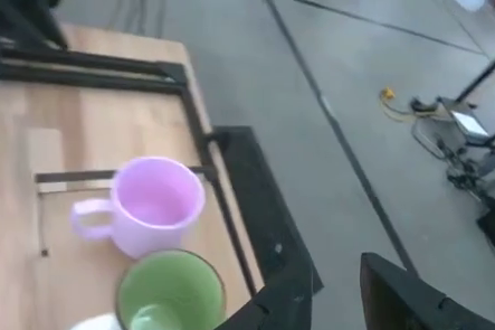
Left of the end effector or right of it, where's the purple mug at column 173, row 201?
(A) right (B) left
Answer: B
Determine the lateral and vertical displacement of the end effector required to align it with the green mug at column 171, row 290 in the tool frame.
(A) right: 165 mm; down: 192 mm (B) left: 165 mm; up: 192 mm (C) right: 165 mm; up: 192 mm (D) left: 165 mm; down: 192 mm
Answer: D
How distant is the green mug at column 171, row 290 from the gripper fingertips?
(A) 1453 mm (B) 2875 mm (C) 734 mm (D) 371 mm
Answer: D
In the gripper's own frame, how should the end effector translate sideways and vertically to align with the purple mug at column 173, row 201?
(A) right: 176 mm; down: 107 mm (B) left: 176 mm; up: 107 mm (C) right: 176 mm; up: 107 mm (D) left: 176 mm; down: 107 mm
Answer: D
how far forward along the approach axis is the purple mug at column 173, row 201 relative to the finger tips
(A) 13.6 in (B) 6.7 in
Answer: A
